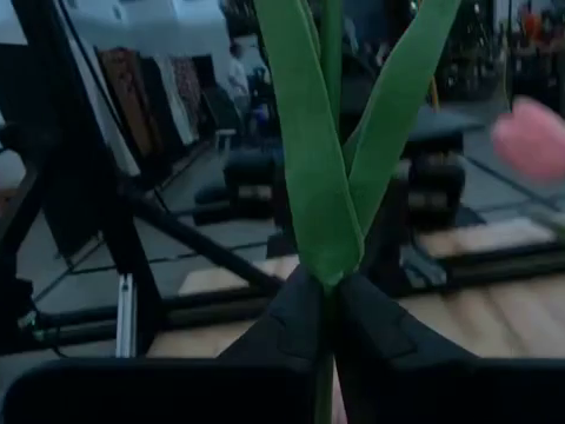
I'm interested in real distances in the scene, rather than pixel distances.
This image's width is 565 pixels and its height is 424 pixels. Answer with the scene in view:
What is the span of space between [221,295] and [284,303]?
22.16 inches

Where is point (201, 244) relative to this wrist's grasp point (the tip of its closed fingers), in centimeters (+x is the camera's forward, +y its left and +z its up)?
(43.4, 12.6, -2.7)

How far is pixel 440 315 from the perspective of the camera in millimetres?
498

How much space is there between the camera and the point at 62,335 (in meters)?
0.614

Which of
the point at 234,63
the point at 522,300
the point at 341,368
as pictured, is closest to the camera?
the point at 341,368

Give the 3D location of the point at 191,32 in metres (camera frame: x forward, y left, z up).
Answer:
(4.801, 1.143, 2.250)

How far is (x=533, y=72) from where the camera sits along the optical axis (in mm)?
4039

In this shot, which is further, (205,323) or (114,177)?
(205,323)

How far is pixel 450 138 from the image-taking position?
0.853 m

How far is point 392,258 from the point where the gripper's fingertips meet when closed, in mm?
477

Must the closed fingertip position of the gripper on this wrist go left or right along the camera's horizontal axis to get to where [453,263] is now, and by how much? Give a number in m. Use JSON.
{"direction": "right", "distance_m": 0.249}

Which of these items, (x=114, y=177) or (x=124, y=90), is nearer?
(x=114, y=177)

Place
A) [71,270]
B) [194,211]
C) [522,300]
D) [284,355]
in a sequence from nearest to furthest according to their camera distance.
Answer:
1. [284,355]
2. [522,300]
3. [194,211]
4. [71,270]

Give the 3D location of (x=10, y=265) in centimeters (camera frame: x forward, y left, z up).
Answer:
(58.9, 41.8, -8.2)

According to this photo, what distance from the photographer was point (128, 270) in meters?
0.547

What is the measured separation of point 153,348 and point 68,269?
9.416ft

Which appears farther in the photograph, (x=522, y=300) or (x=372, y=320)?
(x=522, y=300)

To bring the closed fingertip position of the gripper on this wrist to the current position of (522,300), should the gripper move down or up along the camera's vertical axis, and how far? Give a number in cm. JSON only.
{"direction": "down", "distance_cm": 9.8}

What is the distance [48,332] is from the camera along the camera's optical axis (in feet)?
2.051

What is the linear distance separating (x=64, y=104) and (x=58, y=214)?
3.110m

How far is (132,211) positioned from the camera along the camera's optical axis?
523 millimetres

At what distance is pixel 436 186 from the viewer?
30.4cm

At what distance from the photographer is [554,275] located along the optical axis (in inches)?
20.66

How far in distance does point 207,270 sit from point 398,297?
1.191 ft

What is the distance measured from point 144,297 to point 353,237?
0.522 meters

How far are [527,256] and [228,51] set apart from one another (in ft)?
16.142

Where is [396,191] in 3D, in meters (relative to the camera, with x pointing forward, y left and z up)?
(0.312, -0.093, 0.017)
